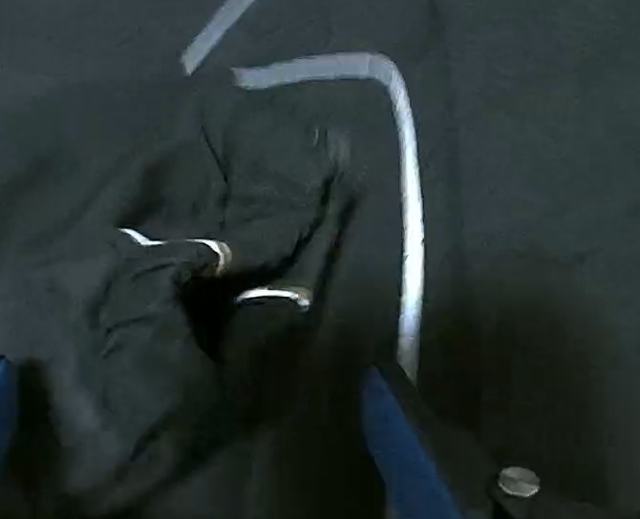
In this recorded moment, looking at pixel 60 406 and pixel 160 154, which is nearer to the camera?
pixel 60 406

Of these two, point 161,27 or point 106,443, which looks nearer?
point 106,443

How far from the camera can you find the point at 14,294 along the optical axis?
119 mm

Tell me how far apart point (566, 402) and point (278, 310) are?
7.2 centimetres

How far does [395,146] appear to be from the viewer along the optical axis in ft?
0.511

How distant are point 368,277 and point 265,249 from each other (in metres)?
0.026

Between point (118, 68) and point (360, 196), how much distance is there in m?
0.087

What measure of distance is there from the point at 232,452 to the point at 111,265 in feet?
0.161

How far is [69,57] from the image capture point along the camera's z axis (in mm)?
169

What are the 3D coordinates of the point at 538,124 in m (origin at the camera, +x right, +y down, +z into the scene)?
(0.063, -0.036, 0.154)

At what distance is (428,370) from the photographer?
133 millimetres

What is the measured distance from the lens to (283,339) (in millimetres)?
133

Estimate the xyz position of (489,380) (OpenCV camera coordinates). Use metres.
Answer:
(0.040, 0.028, 0.131)

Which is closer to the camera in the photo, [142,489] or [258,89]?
[142,489]

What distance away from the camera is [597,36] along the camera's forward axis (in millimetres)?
163

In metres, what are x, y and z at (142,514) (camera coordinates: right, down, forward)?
(-0.036, 0.057, 0.115)

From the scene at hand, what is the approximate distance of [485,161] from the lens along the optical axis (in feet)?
0.499

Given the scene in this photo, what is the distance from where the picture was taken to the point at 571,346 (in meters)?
0.132

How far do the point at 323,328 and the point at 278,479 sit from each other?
0.119 feet

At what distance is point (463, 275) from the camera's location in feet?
0.464

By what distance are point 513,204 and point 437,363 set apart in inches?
1.79
